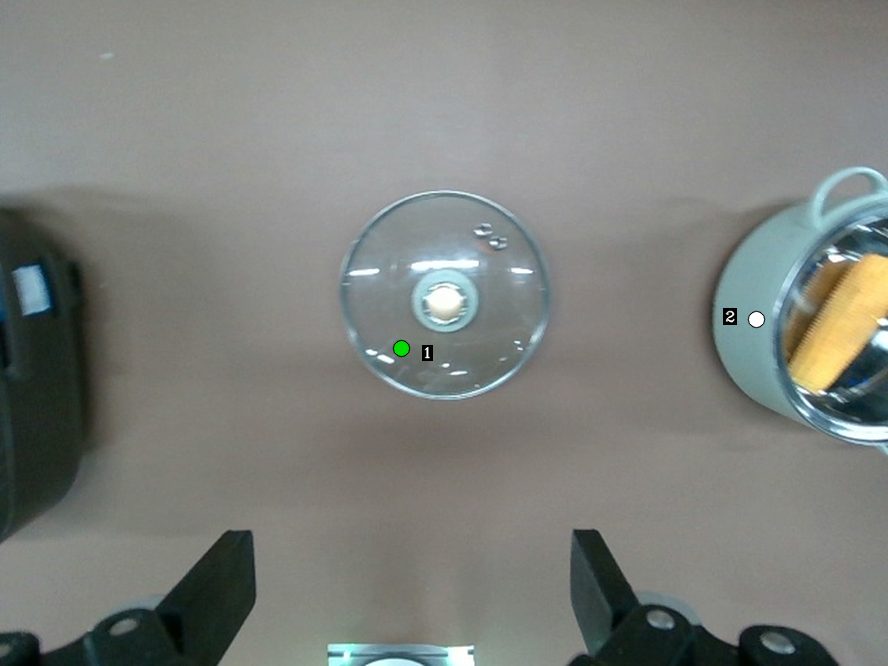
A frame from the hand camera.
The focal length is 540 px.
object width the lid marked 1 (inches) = 9
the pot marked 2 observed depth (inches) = 21
